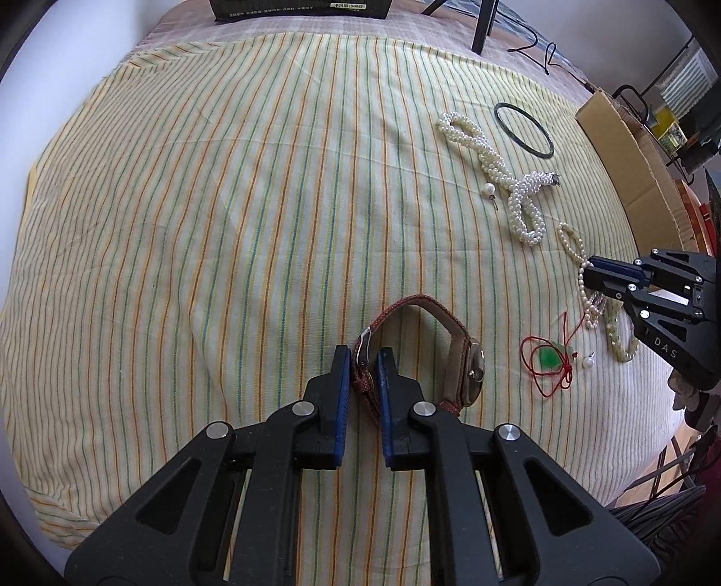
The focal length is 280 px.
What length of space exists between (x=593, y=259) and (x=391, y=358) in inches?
7.23

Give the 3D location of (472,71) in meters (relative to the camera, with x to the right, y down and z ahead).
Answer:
(0.119, -0.228, 0.216)

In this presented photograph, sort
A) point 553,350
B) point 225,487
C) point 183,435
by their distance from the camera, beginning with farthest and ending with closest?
point 553,350
point 183,435
point 225,487

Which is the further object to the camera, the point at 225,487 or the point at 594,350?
the point at 594,350

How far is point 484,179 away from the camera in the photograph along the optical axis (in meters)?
0.168

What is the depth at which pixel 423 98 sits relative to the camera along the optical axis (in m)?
0.183

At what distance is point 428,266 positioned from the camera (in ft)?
0.459

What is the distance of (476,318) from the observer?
0.138 meters

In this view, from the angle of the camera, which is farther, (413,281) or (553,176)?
(553,176)

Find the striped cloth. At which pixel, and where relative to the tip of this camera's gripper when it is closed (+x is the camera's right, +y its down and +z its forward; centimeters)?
(225, 225), offset (-6.9, -6.5, -0.4)

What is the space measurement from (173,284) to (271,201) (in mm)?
66

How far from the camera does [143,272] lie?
11.3cm

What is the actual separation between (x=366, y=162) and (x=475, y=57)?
0.259m

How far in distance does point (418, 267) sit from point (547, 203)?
0.129m

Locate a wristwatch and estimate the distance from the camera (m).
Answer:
[468,374], 0.111 m

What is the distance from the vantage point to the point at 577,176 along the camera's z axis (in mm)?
193

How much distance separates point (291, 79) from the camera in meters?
0.164

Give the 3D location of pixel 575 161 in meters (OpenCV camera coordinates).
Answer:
(0.223, -0.128, 0.203)

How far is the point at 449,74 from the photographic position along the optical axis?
20.2 cm
